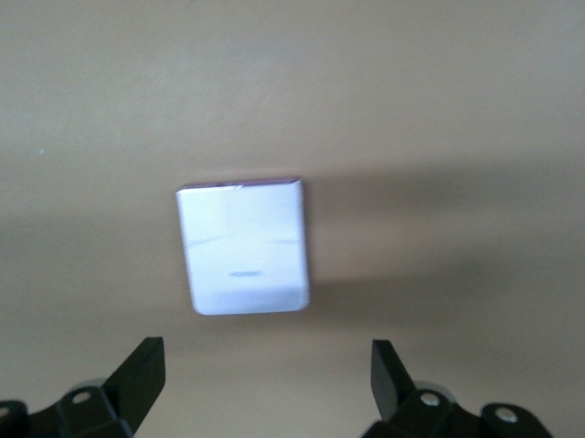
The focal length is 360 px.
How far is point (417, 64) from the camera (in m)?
0.203
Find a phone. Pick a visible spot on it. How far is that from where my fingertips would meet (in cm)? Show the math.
Where the fingertips would meet: pixel (271, 349), depth ~ 16.4 cm
Phone: pixel (242, 228), depth ~ 21.5 cm
Ahead = object depth - fingertip depth = 21.5 - 16.4 = 5.1 cm
Right of the fingertips ~ -2.1 cm
Down from the fingertips ~ -5.5 cm
Distance = sqrt(ahead**2 + right**2 + down**2) = sqrt(5.1**2 + (-2.1)**2 + (-5.5)**2) = 7.8 cm
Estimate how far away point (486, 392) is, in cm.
24.6
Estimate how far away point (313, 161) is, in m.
0.219
